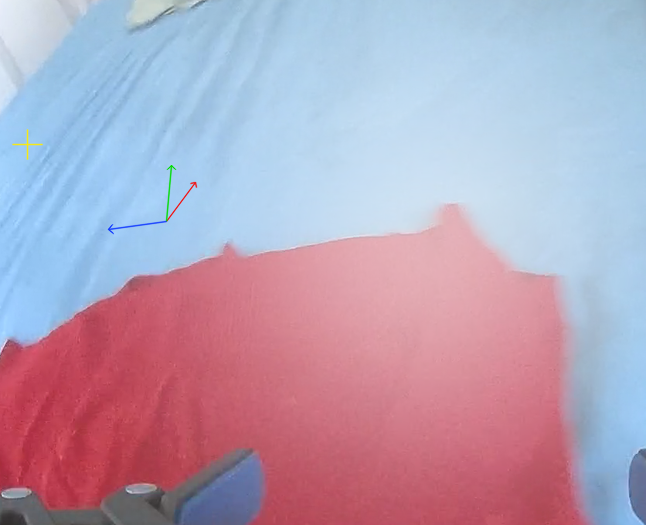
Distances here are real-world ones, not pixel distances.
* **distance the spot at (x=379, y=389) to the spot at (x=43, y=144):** 28.3 in
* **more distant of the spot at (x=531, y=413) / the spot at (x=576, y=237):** the spot at (x=576, y=237)
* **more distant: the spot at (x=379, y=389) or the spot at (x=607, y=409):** the spot at (x=379, y=389)
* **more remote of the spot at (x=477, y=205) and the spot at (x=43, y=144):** the spot at (x=43, y=144)
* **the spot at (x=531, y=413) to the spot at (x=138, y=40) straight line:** 39.2 in
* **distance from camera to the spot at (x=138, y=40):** 38.7 in
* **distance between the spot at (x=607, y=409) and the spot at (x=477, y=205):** 6.4 in
